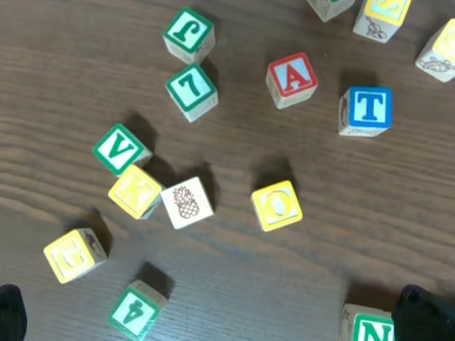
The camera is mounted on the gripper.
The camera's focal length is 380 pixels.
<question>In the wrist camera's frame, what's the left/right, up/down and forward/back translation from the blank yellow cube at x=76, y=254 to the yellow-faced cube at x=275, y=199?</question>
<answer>right by 145 millimetres; up by 40 millimetres; back by 6 millimetres</answer>
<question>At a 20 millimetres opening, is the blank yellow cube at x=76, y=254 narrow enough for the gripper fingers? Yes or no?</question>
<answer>no</answer>
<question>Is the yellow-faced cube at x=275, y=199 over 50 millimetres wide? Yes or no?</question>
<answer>no</answer>
